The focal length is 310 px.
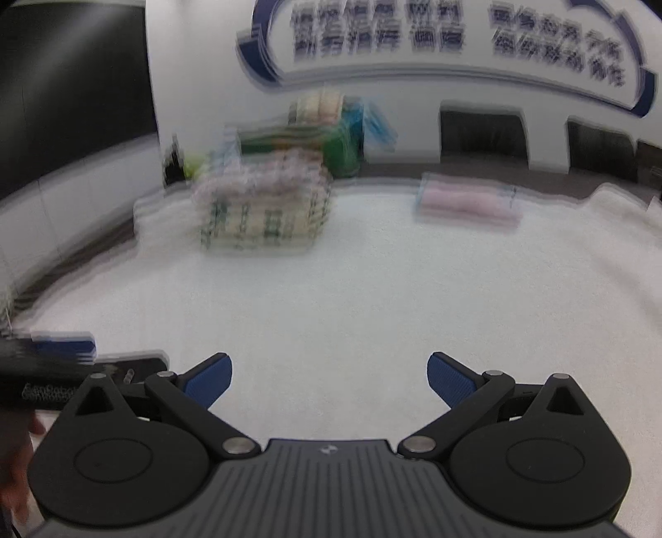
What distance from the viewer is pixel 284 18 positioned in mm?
1788

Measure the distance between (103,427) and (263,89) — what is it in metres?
2.641

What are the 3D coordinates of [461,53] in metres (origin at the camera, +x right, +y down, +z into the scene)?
(0.997, -1.707, 1.703)

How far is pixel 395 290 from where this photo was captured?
1.052ft

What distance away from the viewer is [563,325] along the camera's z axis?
230 mm

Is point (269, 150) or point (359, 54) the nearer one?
point (269, 150)

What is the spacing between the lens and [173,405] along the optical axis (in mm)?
66

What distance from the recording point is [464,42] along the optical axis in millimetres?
1647

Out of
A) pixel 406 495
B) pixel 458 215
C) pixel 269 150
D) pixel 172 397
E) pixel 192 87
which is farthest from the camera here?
pixel 192 87

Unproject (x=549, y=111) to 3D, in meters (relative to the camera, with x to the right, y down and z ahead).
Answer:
(1.780, -1.371, 1.747)

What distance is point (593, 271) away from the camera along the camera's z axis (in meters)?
0.286

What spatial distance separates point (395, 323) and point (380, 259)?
0.125 m

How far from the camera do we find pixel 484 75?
1.750 meters

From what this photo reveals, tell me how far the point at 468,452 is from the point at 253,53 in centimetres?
275.4

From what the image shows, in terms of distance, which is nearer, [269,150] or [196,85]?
[269,150]

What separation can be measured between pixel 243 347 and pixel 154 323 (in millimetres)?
132

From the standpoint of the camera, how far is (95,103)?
140.9 centimetres

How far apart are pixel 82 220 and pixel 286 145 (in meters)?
1.902

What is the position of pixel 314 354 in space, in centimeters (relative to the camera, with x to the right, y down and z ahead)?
(-1.3, 6.2, 25.5)

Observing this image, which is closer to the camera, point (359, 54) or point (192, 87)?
point (359, 54)

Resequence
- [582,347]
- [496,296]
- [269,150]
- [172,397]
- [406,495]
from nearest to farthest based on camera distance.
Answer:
[406,495]
[172,397]
[582,347]
[496,296]
[269,150]

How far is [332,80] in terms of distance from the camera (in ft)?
6.571

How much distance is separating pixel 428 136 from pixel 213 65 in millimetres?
1904
